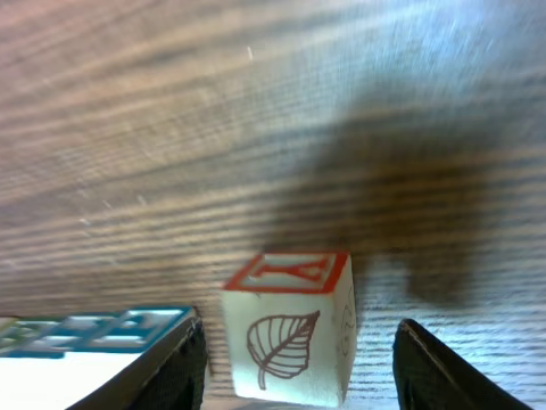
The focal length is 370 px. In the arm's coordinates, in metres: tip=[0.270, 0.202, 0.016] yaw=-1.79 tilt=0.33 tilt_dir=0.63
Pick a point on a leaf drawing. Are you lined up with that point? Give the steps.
Leaf drawing: at (280, 334)
Going straight down, the gripper lands at: (297, 339)
Offset right in the image: about -0.002 m
Offset up in the image: about 0.006 m
Image right, in the arm's axes = (cos(yaw), sin(yaw)) = (cos(-1.79), sin(-1.79)) = (-0.217, -0.976)
Image up, in the arm's axes = (-sin(yaw), cos(yaw)) = (0.976, -0.217)
Move = offset right * image right + offset up * image up = -0.002 * (-0.217, -0.976) + 0.006 * (0.976, -0.217) = (0.006, 0.001) m
Goal = tip + move = (0.270, 0.202) + (0.006, 0.001) = (0.276, 0.203) m
Distance to move = sqrt(0.006^2 + 0.001^2) = 0.006 m
Lined up (within 0.02 m)? 0.006 < 0.02, so yes
